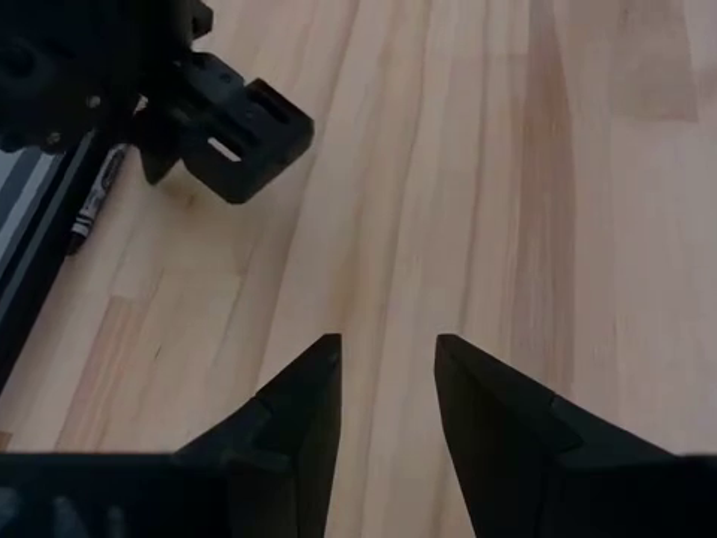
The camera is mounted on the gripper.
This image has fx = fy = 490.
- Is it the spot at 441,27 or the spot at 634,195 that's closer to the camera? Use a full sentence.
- In the comparison between the spot at 441,27 and the spot at 634,195, the closer to the camera is the spot at 634,195.
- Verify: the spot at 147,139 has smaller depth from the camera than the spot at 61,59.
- No
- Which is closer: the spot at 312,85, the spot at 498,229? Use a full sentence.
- Looking at the spot at 312,85 and the spot at 498,229, the camera sits closer to the spot at 498,229.
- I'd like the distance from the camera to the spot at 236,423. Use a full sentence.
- Looking through the camera, the spot at 236,423 is about 64 mm away.
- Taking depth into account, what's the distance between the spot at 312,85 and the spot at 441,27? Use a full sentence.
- A string stretched from the spot at 312,85 to the spot at 441,27 would measure 93 mm.
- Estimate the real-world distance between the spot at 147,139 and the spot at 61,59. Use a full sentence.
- The estimated distance from the spot at 61,59 to the spot at 147,139 is 50 mm.
